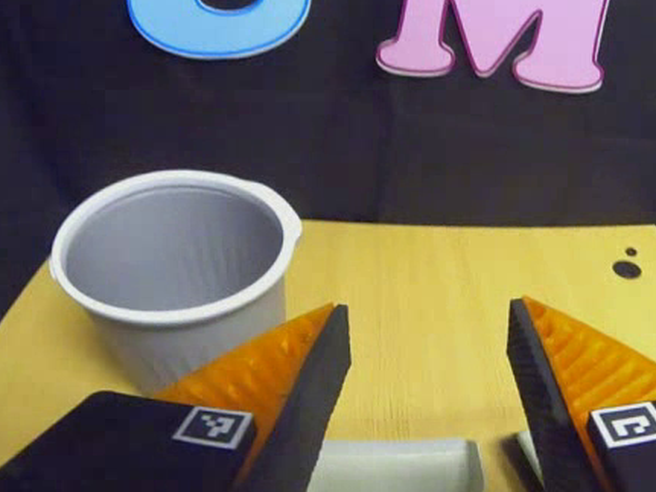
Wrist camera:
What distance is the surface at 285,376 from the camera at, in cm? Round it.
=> 11 cm.
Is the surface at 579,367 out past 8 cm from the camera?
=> Yes.
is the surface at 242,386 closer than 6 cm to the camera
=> No.
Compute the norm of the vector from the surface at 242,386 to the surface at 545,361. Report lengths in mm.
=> 69 mm.
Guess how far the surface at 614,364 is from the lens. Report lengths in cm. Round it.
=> 10 cm.
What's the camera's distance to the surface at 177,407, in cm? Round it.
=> 9 cm.
